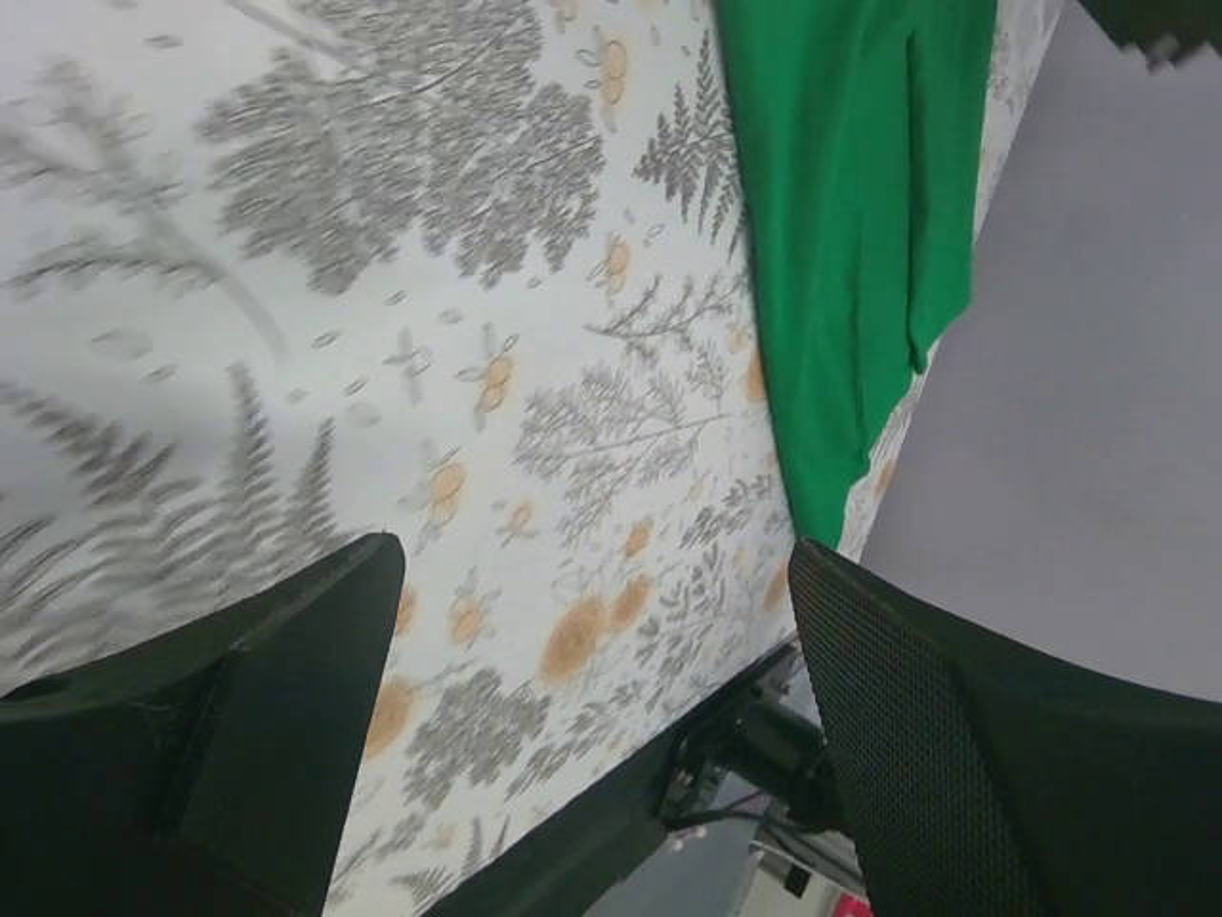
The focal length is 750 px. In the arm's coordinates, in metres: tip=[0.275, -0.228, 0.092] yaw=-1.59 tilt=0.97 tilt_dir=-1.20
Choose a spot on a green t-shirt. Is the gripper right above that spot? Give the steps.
Green t-shirt: pixel (842, 268)
Spot straight below the gripper: (346, 440)
Gap right in the picture ≈ 0.301 m
Gap up in the picture ≈ -0.026 m (as if seen from straight overhead; perspective puts the point's pixel above the landing spot)
Picture right, in the arm's axes = (cos(yaw), sin(yaw)) = (cos(-1.59), sin(-1.59)) = (-0.019, -1.000)
Picture up, in the arm's axes = (-sin(yaw), cos(yaw)) = (1.000, -0.019)
Move = gap right × picture right + gap up × picture up = 0.301 × (-0.019, -1.000) + (-0.026) × (1.000, -0.019) = (-0.032, -0.301) m
New position = tip + move = (0.275, -0.228) + (-0.032, -0.301) = (0.243, -0.529) m
Length of the move = √((-0.032)² + (-0.301)²) = 0.303 m
Lined up (within 0.02 m)? 0.303 ≥ 0.02, so no
